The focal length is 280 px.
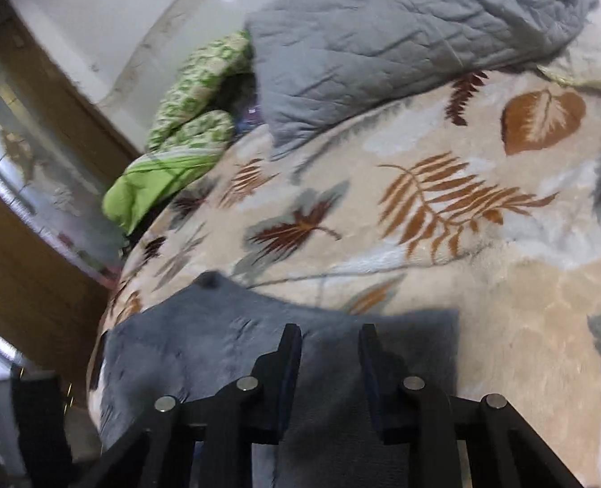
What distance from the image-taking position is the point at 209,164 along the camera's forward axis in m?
0.621

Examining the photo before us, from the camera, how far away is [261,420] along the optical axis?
0.066 meters

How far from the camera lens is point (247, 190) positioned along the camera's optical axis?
1.540 ft

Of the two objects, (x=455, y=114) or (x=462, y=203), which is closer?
(x=462, y=203)

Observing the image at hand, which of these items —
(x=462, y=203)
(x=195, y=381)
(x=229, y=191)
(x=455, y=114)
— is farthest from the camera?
(x=229, y=191)

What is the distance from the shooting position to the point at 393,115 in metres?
0.350

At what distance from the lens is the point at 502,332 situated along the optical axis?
119mm

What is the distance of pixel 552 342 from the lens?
0.313 ft

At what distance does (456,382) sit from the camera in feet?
0.391

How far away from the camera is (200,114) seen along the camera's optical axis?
62.0cm

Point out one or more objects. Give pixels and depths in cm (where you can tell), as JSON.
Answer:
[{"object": "pants", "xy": [231, 346], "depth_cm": 22.3}, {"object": "grey quilted pillow", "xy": [411, 32], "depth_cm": 27.5}, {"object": "wooden cabinet", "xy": [16, 212]}]

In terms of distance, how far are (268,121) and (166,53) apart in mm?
771

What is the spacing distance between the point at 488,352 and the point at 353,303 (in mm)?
108

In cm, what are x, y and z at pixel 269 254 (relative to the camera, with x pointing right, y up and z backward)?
(-3.5, -1.2, -30.9)

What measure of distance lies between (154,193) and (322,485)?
0.682m

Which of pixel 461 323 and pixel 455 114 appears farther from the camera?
pixel 455 114

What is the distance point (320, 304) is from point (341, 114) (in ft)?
1.083

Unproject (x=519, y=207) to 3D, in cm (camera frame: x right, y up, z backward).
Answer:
(15.0, 2.8, -14.5)
